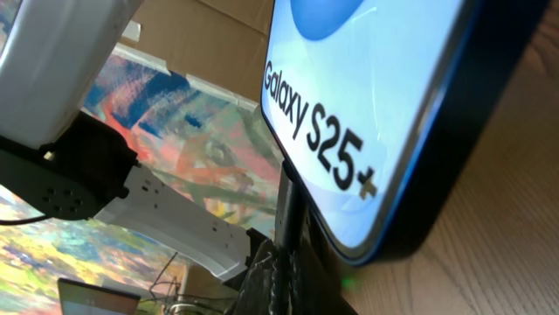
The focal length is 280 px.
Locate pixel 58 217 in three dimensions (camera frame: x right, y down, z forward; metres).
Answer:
(-0.205, 0.057, 0.263)

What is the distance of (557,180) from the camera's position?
241 millimetres

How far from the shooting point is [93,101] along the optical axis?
91.3 cm

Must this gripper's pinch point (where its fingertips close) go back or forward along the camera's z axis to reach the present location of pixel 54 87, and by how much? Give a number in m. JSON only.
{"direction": "forward", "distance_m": 0.120}

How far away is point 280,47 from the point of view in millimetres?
80

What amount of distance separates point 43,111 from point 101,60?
6.3cm

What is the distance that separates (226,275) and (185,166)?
0.768m

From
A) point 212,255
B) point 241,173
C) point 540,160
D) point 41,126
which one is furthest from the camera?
point 241,173

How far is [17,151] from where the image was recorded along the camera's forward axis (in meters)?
0.238

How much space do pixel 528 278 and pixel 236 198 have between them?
3.450ft

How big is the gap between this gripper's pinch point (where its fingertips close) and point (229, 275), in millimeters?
320

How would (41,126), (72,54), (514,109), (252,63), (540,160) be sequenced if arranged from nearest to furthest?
(72,54) → (41,126) → (540,160) → (514,109) → (252,63)

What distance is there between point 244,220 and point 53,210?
3.555 ft

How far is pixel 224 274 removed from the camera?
0.381 m

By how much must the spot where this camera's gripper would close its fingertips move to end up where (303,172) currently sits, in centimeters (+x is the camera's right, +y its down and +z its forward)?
(0.6, -3.1, -3.5)

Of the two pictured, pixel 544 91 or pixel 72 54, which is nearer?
pixel 72 54

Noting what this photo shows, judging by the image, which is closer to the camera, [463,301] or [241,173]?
[463,301]

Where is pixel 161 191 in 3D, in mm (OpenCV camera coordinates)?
(-138, 42, 337)

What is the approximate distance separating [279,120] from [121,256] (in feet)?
5.744

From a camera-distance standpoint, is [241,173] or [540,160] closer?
[540,160]

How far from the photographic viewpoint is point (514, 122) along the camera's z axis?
0.941 feet

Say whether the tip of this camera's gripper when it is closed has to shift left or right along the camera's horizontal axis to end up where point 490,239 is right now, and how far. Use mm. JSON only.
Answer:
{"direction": "right", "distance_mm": 207}

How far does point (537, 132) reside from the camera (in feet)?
0.871

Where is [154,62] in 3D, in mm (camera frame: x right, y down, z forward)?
(-351, -268, 808)

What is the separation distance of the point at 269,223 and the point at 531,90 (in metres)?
1.141

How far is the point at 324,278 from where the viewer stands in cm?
6.8

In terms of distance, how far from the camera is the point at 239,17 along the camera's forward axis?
2.383 ft
